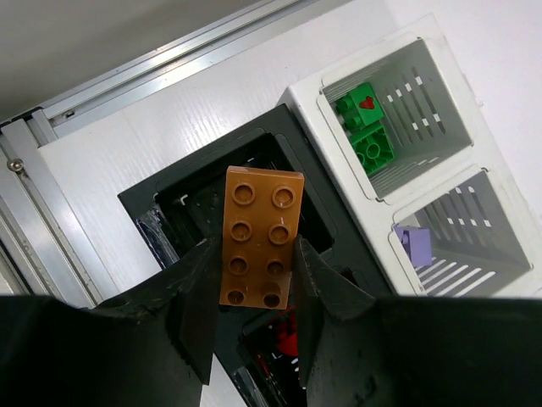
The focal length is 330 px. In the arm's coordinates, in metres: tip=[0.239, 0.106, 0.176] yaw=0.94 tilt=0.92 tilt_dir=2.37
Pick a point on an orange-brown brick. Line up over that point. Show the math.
Orange-brown brick: at (259, 233)
Spot straight below the gripper: (257, 243)
Error right in the picture ≈ -0.001 m
Error up in the picture ≈ 0.004 m
Picture right, in the arm's axes = (cos(yaw), sin(yaw)) = (cos(0.94), sin(0.94)) = (0.590, 0.808)
Picture up, in the arm's axes = (-sin(yaw), cos(yaw)) = (-0.808, 0.590)
Move = error right · picture right + error up · picture up = -0.001 · (0.590, 0.808) + 0.004 · (-0.808, 0.590) = (-0.004, 0.002) m
New position = tip + move = (0.239, 0.106) + (-0.004, 0.002) = (0.235, 0.108) m
Length of the move = √((-0.004)² + 0.002²) = 0.004 m
Lined up already (within 0.02 m)? 0.004 < 0.02, so yes
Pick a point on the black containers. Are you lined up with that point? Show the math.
Black containers: at (196, 166)
Spot straight below the gripper: (257, 243)
Error right in the picture ≈ -0.029 m
Error up in the picture ≈ 0.038 m
Picture right, in the arm's axes = (cos(yaw), sin(yaw)) = (cos(0.94), sin(0.94)) = (0.590, 0.808)
Picture up, in the arm's axes = (-sin(yaw), cos(yaw)) = (-0.808, 0.590)
Move = error right · picture right + error up · picture up = -0.029 · (0.590, 0.808) + 0.038 · (-0.808, 0.590) = (-0.048, -0.001) m
New position = tip + move = (0.239, 0.106) + (-0.048, -0.001) = (0.191, 0.105) m
Length of the move = √((-0.048)² + (-0.001)²) = 0.048 m
Lined up (within 0.02 m)? 0.048 ≥ 0.02, so no
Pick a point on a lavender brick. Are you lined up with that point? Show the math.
Lavender brick: at (413, 243)
Spot straight below the gripper: (257, 243)
Error right in the picture ≈ 0.149 m
Error up in the picture ≈ -0.011 m
Picture right, in the arm's axes = (cos(yaw), sin(yaw)) = (cos(0.94), sin(0.94)) = (0.590, 0.808)
Picture up, in the arm's axes = (-sin(yaw), cos(yaw)) = (-0.808, 0.590)
Move = error right · picture right + error up · picture up = 0.149 · (0.590, 0.808) + (-0.011) · (-0.808, 0.590) = (0.097, 0.114) m
New position = tip + move = (0.239, 0.106) + (0.097, 0.114) = (0.336, 0.220) m
Length of the move = √(0.097² + 0.114²) = 0.150 m
Lined up (within 0.02 m)? 0.150 ≥ 0.02, so no
